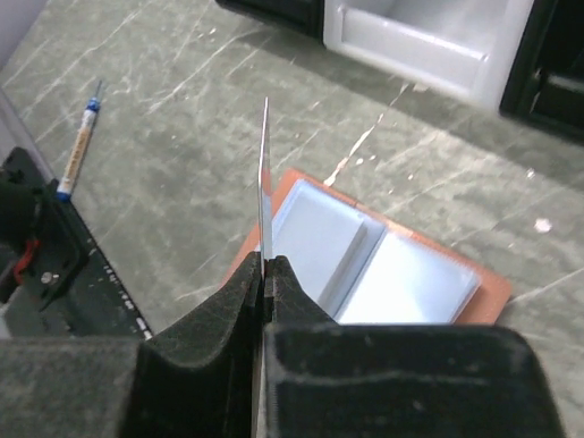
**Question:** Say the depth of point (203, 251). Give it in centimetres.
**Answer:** About 33.4cm.

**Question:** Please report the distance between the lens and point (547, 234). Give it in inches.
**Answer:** About 9.0in.

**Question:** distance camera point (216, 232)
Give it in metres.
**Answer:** About 0.333m.

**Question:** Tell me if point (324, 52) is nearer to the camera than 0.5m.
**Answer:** Yep.

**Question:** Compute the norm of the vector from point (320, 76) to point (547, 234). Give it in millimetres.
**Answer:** About 183mm.

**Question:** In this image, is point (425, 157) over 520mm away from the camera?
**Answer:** Nope.

